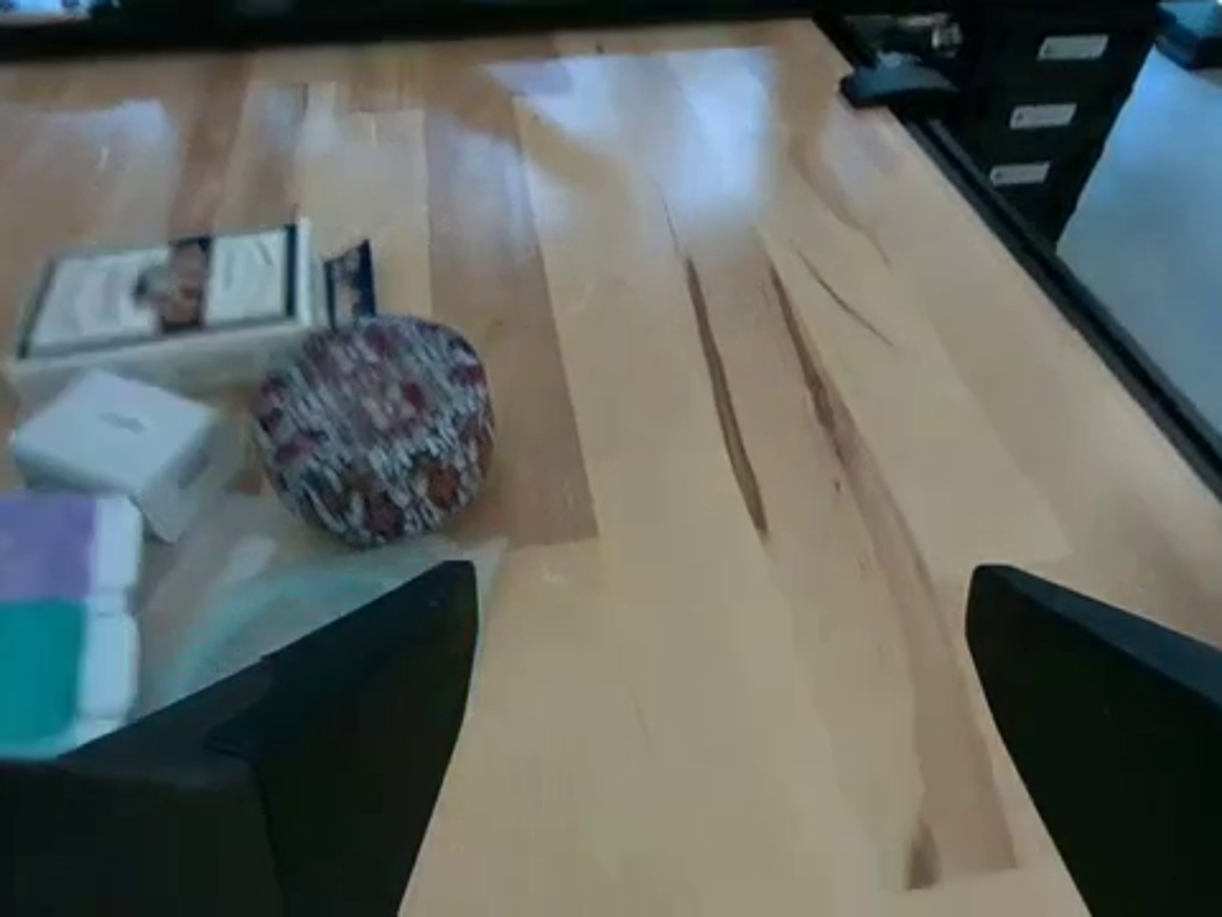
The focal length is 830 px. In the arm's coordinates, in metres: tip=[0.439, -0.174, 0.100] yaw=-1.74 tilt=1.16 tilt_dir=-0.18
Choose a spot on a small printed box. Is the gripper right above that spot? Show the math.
Small printed box: pixel (131, 441)
Going straight down, the gripper lands at: (675, 887)
Error right in the picture ≈ -0.148 m
Error up in the picture ≈ 0.104 m
Picture right, in the arm's axes = (cos(yaw), sin(yaw)) = (cos(-1.74), sin(-1.74)) = (-0.168, -0.986)
Picture up, in the arm's axes = (-sin(yaw), cos(yaw)) = (0.986, -0.168)
Move = error right * picture right + error up * picture up = -0.148 * (-0.168, -0.986) + 0.104 * (0.986, -0.168) = (0.127, 0.128) m
New position = tip + move = (0.439, -0.174) + (0.127, 0.128) = (0.566, -0.046) m
Length of the move = sqrt(0.127^2 + 0.128^2) = 0.180 m
Lined up (within 0.02 m)? 0.180 >= 0.02, so no
